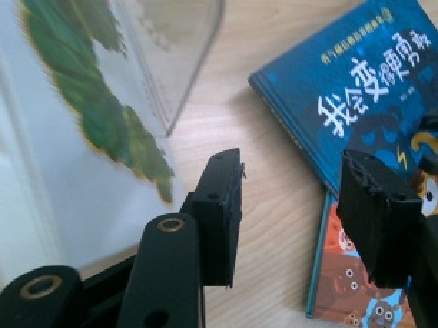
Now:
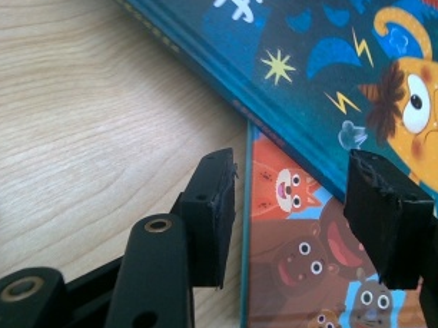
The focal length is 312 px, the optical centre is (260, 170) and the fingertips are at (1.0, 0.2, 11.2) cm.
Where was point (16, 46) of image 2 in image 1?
[212, 127]
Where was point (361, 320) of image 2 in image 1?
[374, 323]
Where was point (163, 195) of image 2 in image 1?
[273, 225]
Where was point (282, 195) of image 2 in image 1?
[342, 239]
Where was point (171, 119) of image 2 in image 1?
[283, 180]
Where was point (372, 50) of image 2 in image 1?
[407, 160]
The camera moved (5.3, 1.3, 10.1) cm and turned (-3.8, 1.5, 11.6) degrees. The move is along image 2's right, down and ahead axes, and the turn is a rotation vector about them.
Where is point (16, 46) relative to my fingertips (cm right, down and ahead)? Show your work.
In image 1: (212, 127)
Lens distortion: small
Without the rotation = (212, 127) rotated by (3.8, -1.5, -11.6) degrees = (193, 117)
Parallax in x = 193 - 16 = 177 px
Pixels from centre = 193 - 260 = -67 px
Depth = (focal length * move right - pixels from centre * move ahead) / parallax = (312 * 5.3 - (-67) * 10.1) / 177 = (1653.6 - (-676.7)) / 177 = 2330.3 / 177 = 13.2 cm
Right of the camera ≈ -10.5 cm
Down from the camera ≈ -5.3 cm
From the fingertips = (right, down, depth) - fingertips = (-10.5, -5.3, 13.2) - (1.0, 0.2, 11.2) = (-11.5, -5.5, 2.0) cm
Between the fingers? no
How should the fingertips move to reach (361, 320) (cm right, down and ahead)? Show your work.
In image 1: (374, 323)
Lens distortion: small
Without the rotation = (374, 323) rotated by (3.8, -1.5, -11.6) degrees = (387, 273)
Parallax in y = 273 - 320 = -47 px
Pixels from centre = 273 - 170 = 103 px
Depth = (focal length * move down - pixels from centre * move ahead) / parallax = (312 * 1.3 - 103 * 10.1) / (-47) = (405.6 - 1040.3) / (-47) = -634.7 / (-47) = 13.5 cm
Right of the camera = (x - centre x) * depth / focal length = (361 - 260) * 13.5 / 312 = 4.4 cm
Down from the camera = (y - centre y) * depth / focal length = (320 - 170) * 13.5 / 312 = 6.5 cm
From the fingertips = (right, down, depth) - fingertips = (4.4, 6.5, 13.5) - (1.0, 0.2, 11.2) = (3.4, 6.3, 2.3) cm
Between the fingers? no
